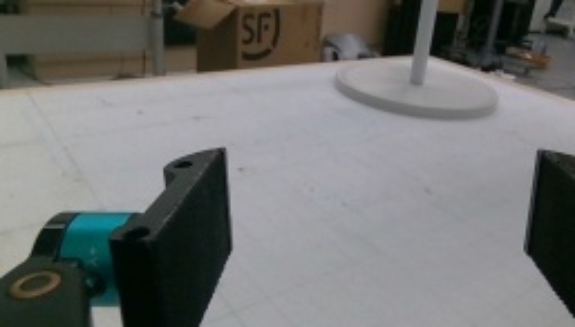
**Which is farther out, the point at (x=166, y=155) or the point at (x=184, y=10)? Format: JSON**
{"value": "point at (x=184, y=10)"}

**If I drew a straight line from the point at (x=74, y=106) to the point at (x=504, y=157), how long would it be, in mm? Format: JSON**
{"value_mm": 409}

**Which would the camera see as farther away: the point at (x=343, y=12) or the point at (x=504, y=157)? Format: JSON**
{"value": "point at (x=343, y=12)"}

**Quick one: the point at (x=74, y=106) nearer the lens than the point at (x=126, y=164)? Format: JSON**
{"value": false}

